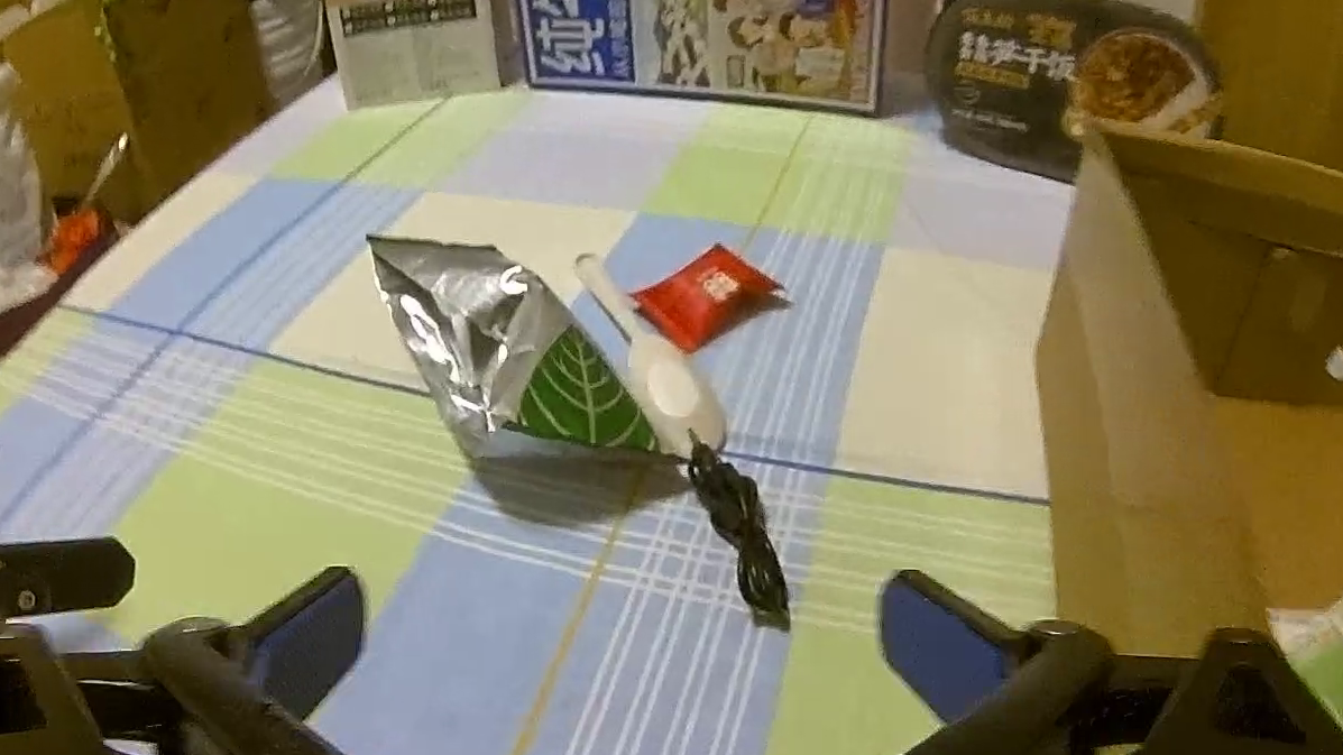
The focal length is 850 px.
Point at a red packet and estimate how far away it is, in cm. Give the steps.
Position in the image: (709, 294)
Endpoints: (653, 326), (759, 270)
Apparent size = √((759 − 653)² + (326 − 270)²) = 120 px
True size ≈ 5.8 cm
Distance = focal length × true size ÷ apparent size = 850 × 5.8 ÷ 120 = 41.1 cm
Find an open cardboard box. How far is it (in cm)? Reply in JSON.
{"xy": [1298, 331], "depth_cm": 29.8}
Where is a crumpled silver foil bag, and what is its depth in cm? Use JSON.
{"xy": [502, 353], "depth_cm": 33.6}
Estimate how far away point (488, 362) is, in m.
0.337
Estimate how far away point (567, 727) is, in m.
0.254
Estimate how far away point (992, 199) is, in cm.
48.0
